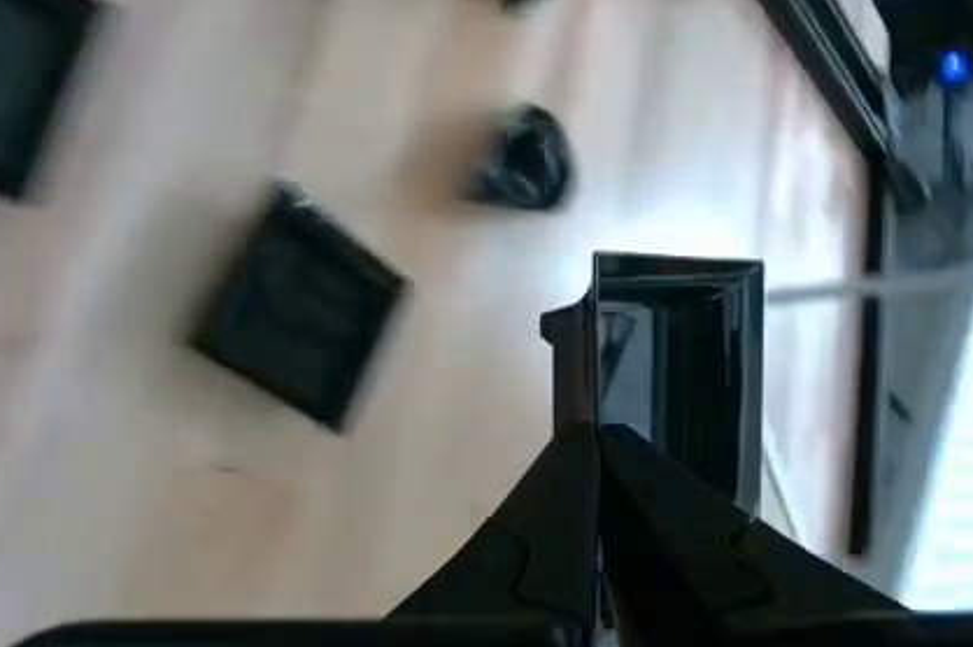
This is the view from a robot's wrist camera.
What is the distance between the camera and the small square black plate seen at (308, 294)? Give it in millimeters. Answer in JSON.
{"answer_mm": 247}

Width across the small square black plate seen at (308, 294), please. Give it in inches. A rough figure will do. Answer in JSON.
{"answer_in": 2}

